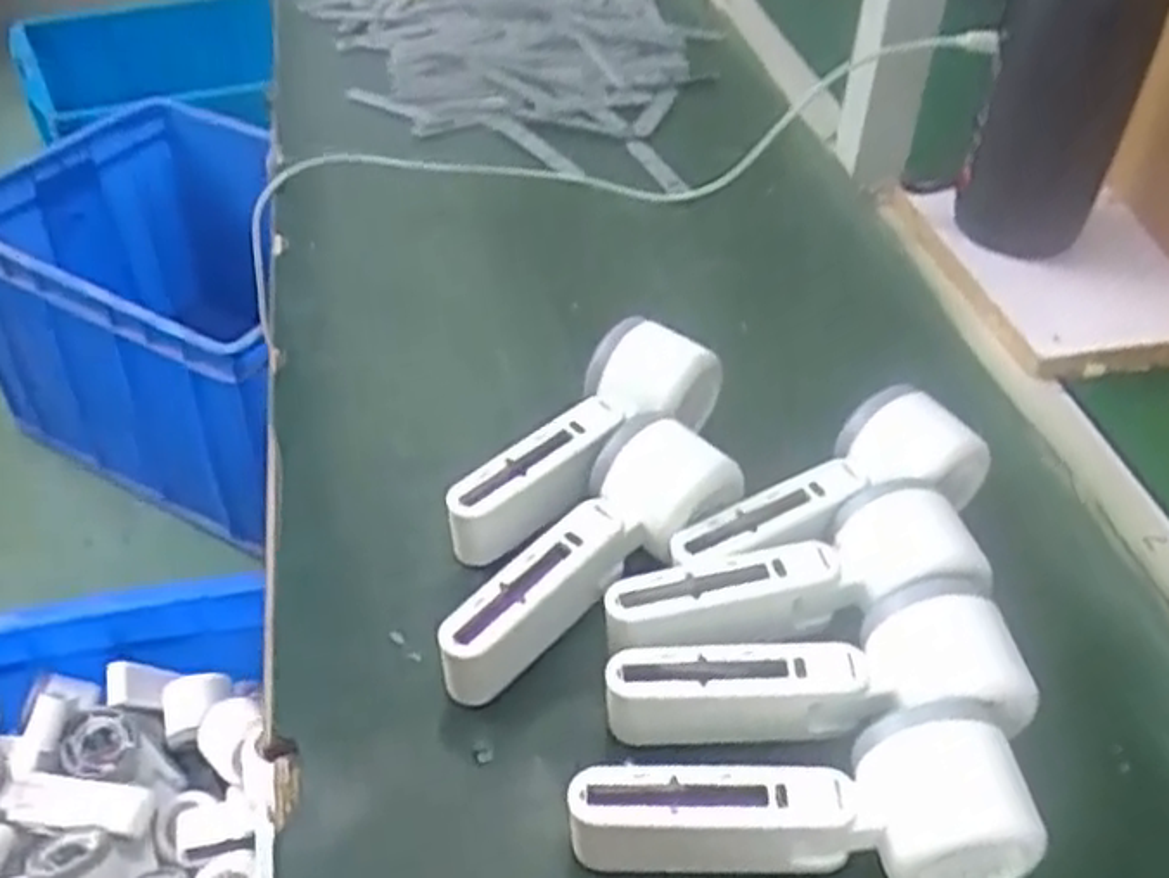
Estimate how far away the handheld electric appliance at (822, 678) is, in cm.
44.6
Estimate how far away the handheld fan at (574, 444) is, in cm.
54.0
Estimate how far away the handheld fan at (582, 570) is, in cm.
49.4
